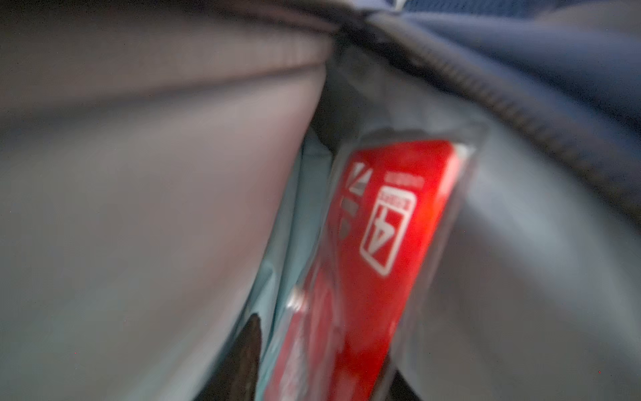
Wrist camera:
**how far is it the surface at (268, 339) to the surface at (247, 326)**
4.1 cm

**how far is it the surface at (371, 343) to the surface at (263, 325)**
6.4 cm

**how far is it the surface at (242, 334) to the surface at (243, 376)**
1.2 cm

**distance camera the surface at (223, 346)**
9.1 cm

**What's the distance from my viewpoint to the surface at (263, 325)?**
11.7 cm

